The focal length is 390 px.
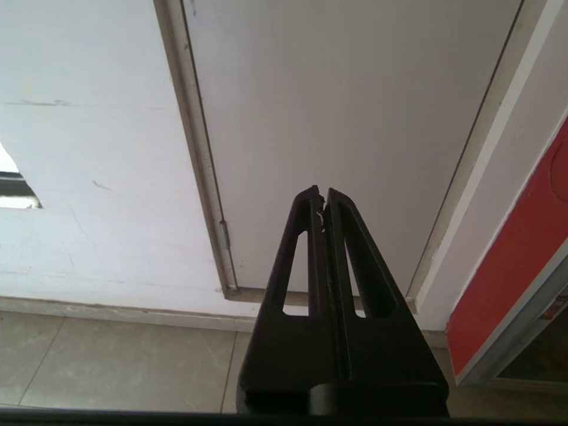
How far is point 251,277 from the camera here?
109.9 centimetres

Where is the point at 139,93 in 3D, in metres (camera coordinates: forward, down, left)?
(0.668, -0.208, 0.249)

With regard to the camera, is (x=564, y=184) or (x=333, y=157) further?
(x=333, y=157)

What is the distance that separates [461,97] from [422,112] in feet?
0.22

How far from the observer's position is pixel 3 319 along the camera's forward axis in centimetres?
128.9

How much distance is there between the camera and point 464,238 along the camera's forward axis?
0.84 meters

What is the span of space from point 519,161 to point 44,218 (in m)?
1.05

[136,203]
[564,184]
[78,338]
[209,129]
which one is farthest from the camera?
[78,338]

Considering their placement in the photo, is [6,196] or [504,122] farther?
[6,196]

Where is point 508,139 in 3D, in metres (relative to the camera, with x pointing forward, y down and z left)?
(0.659, -0.127, -0.388)

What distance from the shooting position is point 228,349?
1208 mm

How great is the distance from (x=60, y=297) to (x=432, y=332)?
1.17 meters

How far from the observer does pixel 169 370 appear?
1.17m

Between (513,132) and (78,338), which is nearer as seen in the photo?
(513,132)

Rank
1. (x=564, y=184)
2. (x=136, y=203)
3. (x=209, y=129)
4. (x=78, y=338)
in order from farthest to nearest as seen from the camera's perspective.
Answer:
(x=78, y=338), (x=136, y=203), (x=209, y=129), (x=564, y=184)

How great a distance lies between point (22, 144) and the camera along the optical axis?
2.556 feet

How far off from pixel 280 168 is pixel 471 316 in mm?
583

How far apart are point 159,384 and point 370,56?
1051 millimetres

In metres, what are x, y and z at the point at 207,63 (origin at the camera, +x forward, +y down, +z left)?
(0.645, -0.251, 0.127)

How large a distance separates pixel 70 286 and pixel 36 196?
39.5 centimetres

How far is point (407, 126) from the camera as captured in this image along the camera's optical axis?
69.5 cm

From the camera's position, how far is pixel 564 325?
0.74 m

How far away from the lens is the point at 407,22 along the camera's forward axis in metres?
0.57
